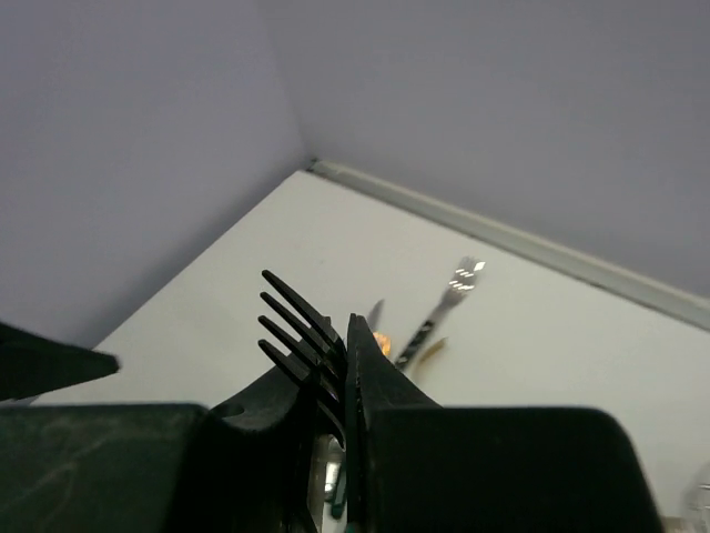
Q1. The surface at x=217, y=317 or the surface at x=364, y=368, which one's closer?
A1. the surface at x=364, y=368

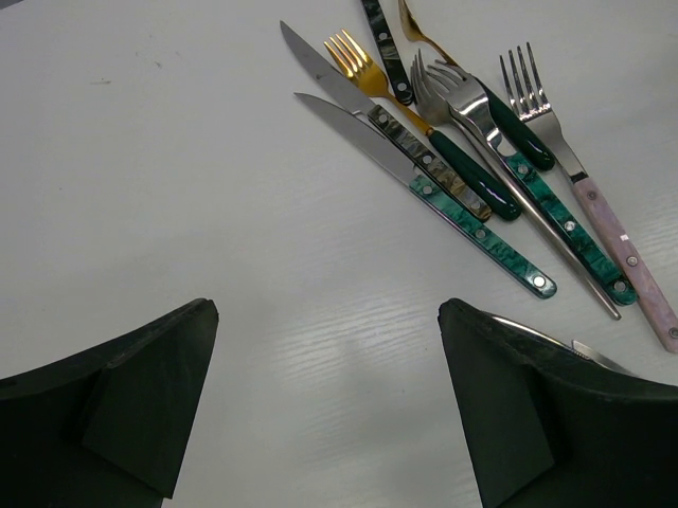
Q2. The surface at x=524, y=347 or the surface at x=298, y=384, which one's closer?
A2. the surface at x=524, y=347

